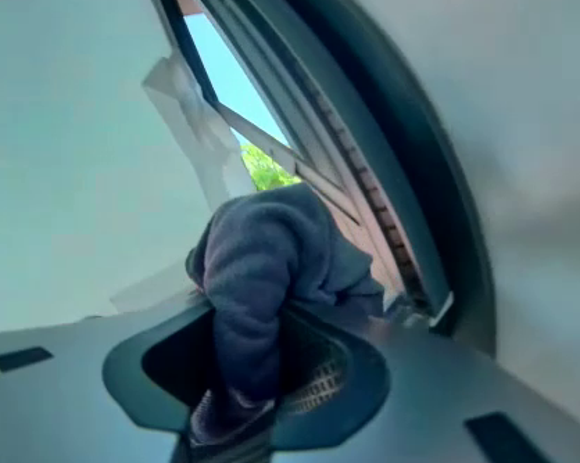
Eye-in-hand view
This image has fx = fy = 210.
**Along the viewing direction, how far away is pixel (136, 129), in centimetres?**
about 26.3 cm

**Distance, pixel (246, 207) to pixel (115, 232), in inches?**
about 13.3 in

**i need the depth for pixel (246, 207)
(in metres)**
about 0.093 m

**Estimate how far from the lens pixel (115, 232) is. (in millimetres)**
about 288 mm

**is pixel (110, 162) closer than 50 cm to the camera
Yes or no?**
yes

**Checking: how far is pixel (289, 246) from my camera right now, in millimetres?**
about 91 mm

